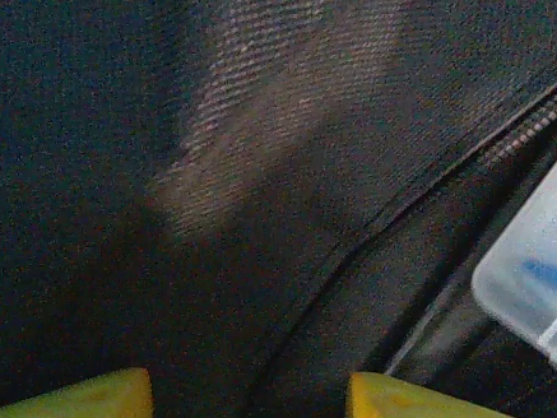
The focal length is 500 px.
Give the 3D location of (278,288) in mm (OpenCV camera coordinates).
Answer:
(0, 15, 96)

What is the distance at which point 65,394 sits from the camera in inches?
2.99

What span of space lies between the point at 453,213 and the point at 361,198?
21 mm

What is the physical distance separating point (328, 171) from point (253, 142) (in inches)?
0.70

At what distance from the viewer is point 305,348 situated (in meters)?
0.104

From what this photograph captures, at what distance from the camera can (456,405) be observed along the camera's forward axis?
0.077 meters

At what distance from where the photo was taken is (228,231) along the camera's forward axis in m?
0.085

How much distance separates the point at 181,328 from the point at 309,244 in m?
0.028

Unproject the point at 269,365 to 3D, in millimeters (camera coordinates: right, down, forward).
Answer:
(-2, 32, 101)

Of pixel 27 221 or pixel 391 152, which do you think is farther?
pixel 391 152

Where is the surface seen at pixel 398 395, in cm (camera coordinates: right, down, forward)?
(1.9, 3.0, 8.0)

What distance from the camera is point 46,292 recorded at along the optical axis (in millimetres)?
73

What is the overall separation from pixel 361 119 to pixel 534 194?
4.2 cm

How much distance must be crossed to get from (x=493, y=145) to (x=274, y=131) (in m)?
0.045

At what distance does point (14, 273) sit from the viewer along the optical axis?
2.76 inches

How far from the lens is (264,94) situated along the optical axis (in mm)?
78

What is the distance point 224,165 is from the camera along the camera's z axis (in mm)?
79

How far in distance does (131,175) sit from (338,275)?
4.7 centimetres

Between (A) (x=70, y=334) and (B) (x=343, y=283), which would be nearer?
(A) (x=70, y=334)

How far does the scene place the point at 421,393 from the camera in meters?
0.081

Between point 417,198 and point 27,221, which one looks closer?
point 27,221
